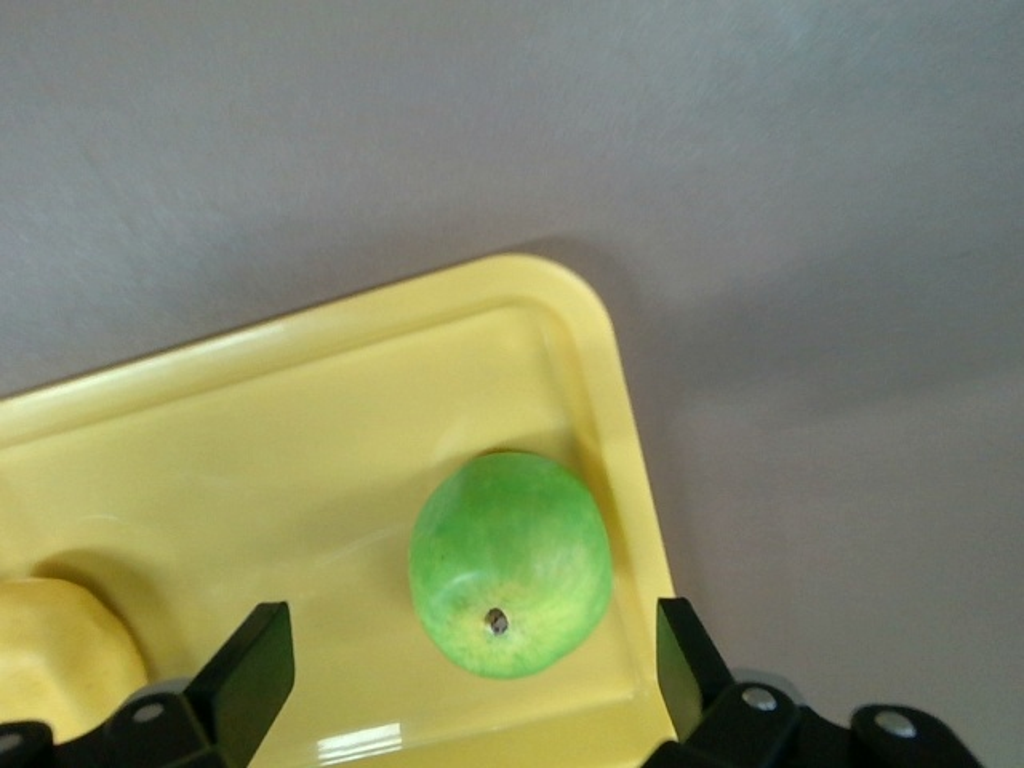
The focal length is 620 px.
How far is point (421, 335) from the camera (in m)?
0.25
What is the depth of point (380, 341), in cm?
24.9
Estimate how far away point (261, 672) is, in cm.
13.1
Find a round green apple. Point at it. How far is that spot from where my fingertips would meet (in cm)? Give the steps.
Where the fingertips would meet: at (474, 611), depth ≈ 16.4 cm
Round green apple: at (509, 564), depth ≈ 21.0 cm
Ahead = object depth − fingertip depth = 21.0 − 16.4 = 4.6 cm
Right of the fingertips ≈ 0.9 cm
Down from the fingertips ≈ 0.1 cm
Total distance = √(ahead² + right² + down²) = √(4.6² + 0.9² + 0.1²) = 4.7 cm
